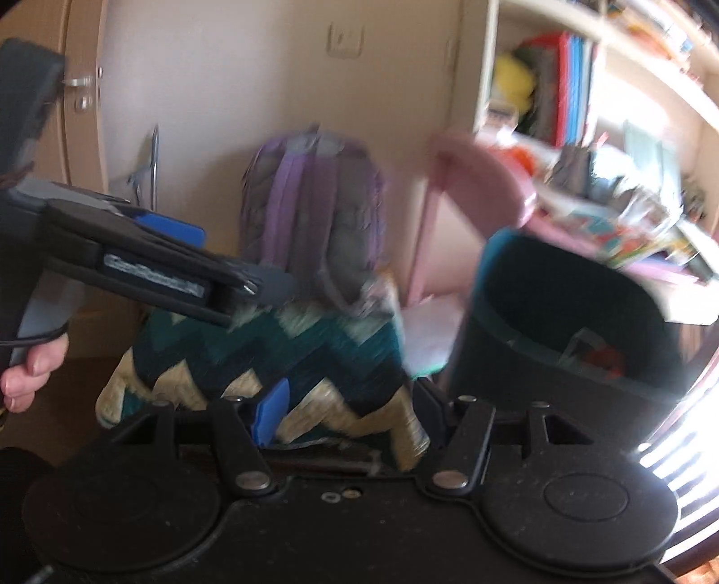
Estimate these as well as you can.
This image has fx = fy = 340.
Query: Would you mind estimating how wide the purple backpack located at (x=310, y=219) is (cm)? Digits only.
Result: 35.2
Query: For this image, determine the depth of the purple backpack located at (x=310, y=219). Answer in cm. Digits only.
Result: 75.1
